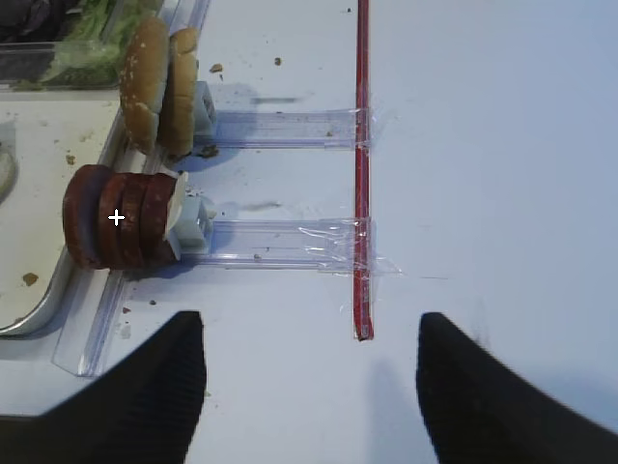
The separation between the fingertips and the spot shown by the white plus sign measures 17.8 cm.
